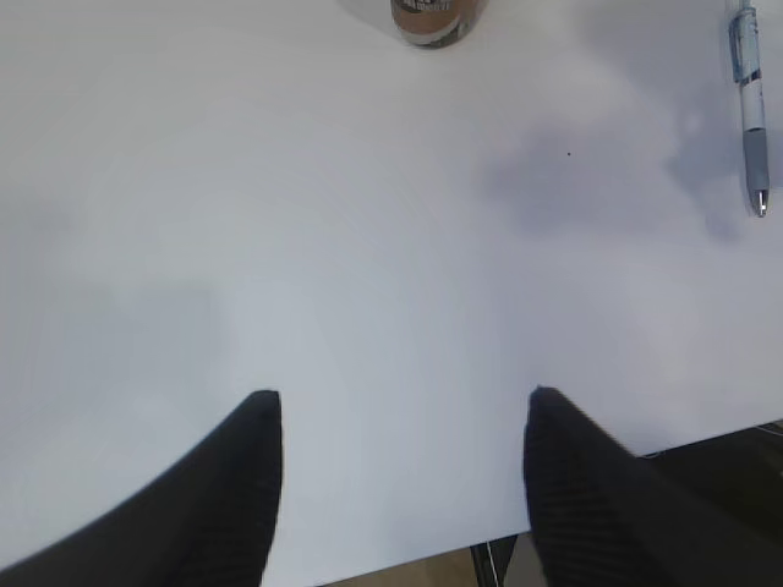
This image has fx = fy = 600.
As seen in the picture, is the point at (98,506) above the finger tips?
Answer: no
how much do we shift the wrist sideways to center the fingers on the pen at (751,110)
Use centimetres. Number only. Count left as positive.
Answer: -22.2
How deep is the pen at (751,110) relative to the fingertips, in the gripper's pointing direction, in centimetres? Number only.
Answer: 29.5
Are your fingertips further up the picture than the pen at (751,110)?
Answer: no
